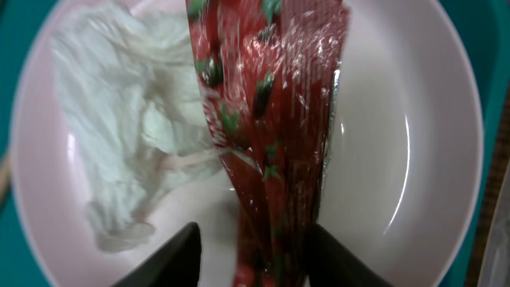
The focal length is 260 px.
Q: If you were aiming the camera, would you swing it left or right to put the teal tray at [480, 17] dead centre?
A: right
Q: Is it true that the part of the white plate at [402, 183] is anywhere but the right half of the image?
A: no
